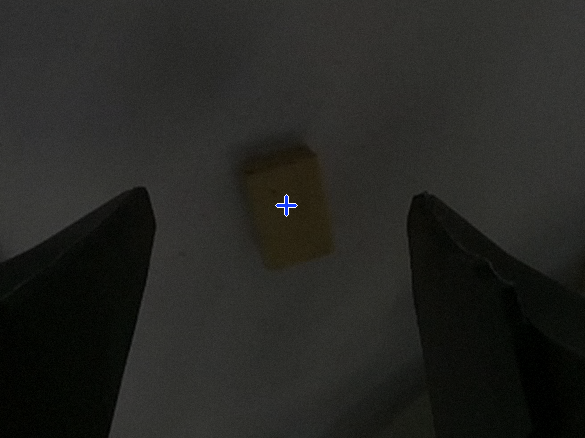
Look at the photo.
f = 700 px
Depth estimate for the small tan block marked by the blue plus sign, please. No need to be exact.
about 21 cm
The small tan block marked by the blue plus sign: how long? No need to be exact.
about 4 cm
